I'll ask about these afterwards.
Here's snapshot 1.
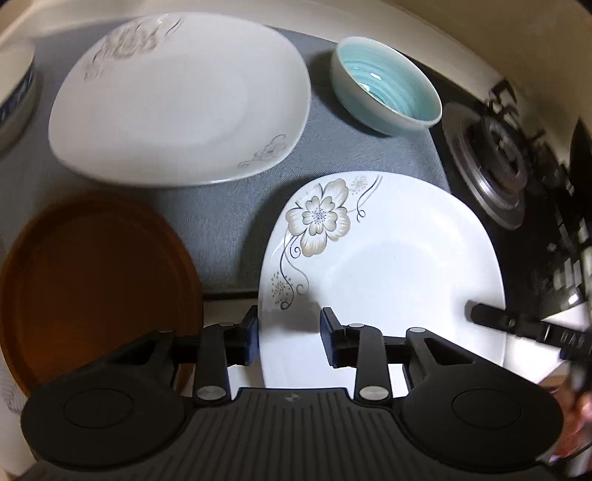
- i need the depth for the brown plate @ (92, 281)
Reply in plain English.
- I'd say 13.6 centimetres.
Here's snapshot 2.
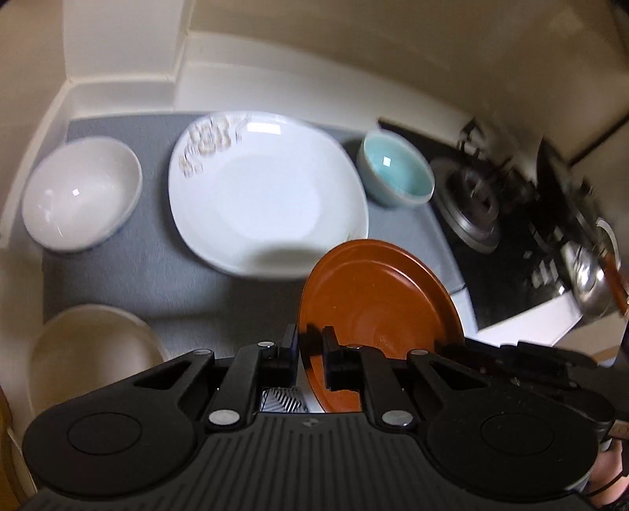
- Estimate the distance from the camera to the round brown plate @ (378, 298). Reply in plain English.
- Close to 19.5 centimetres.
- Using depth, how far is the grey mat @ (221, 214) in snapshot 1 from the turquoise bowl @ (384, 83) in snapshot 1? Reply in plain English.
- I'd say 22.8 centimetres.
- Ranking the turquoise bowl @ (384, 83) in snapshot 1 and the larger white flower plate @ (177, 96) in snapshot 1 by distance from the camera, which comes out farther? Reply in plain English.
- It would be the turquoise bowl.
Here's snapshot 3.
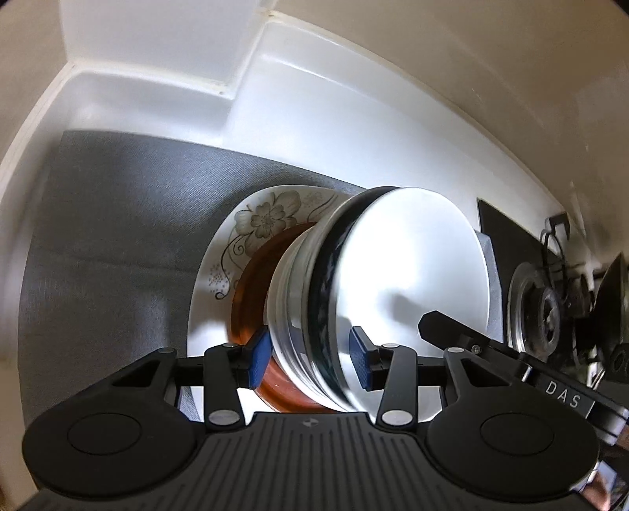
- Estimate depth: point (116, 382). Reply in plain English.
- Somewhere near 6.8 centimetres.
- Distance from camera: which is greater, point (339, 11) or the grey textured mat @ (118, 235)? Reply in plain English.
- Looks like point (339, 11).
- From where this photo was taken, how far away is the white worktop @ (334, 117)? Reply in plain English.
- 29.5 centimetres, roughly.
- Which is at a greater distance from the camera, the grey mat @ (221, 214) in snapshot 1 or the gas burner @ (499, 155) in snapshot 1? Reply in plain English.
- That's the gas burner.
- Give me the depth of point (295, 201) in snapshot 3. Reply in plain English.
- It's roughly 22.0 centimetres from the lens.
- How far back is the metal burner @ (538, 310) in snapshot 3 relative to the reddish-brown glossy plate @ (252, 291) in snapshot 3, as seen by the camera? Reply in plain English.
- I'd say 16.0 centimetres.
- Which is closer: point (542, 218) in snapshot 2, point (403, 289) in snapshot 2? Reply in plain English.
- Point (403, 289) in snapshot 2 sits closer.
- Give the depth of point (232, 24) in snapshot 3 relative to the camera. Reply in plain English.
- Roughly 13.8 centimetres.
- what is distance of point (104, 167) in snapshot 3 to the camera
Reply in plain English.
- Point (104, 167) in snapshot 3 sits about 17.1 centimetres away.
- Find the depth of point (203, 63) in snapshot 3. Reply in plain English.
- Somewhere near 16.8 centimetres.
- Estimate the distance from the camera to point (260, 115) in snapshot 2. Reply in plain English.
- Its depth is about 31.6 centimetres.
